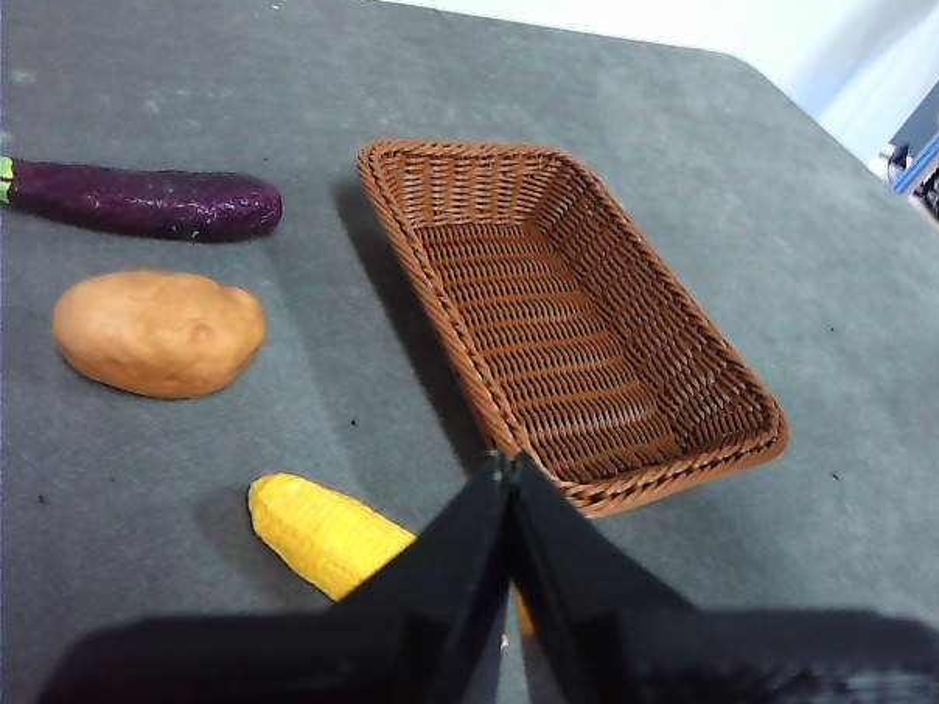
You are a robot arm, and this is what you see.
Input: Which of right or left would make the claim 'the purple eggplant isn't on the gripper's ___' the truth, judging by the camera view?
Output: right
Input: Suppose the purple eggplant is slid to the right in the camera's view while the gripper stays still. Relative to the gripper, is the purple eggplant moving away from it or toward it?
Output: toward it
